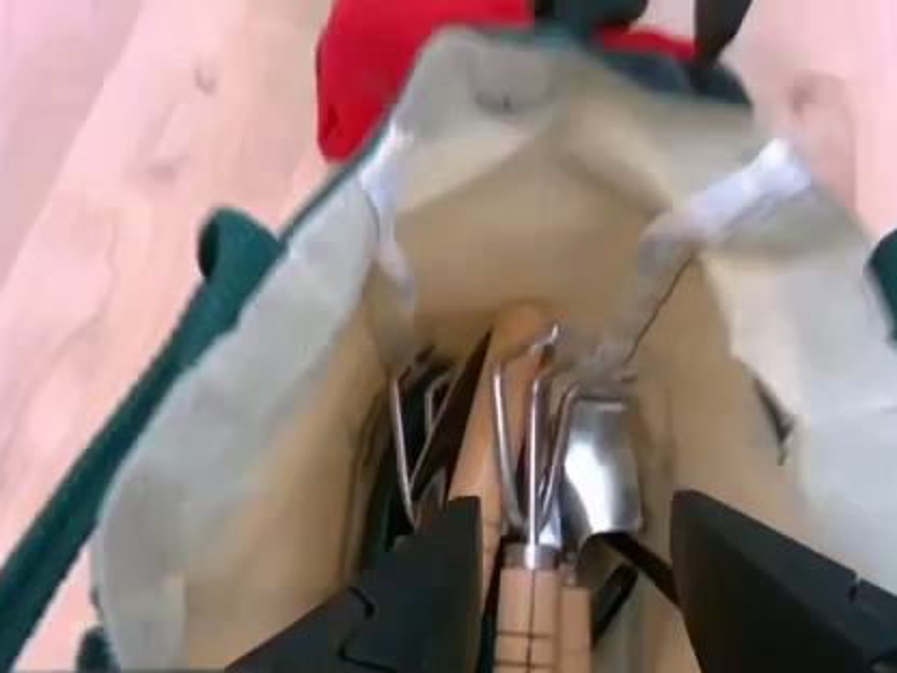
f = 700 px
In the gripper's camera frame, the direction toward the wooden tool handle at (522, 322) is up.
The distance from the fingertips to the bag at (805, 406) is 46 mm.
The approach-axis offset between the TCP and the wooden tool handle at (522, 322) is 64 mm.
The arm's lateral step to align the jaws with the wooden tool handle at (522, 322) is 6 mm left.
